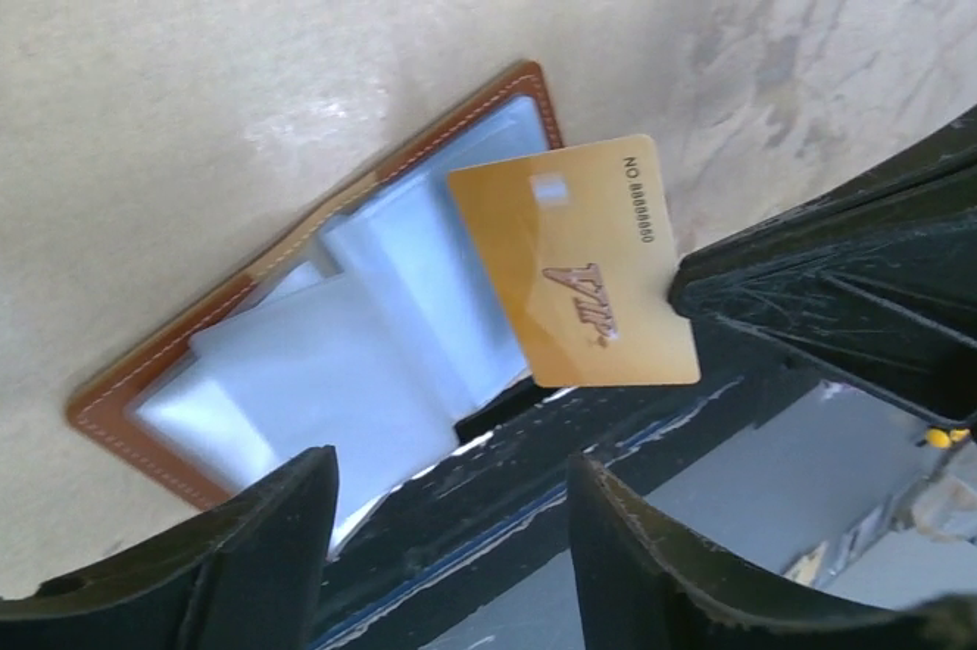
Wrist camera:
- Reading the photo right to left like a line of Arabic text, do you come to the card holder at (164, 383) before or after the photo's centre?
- after
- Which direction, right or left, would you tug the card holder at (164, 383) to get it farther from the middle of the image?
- left
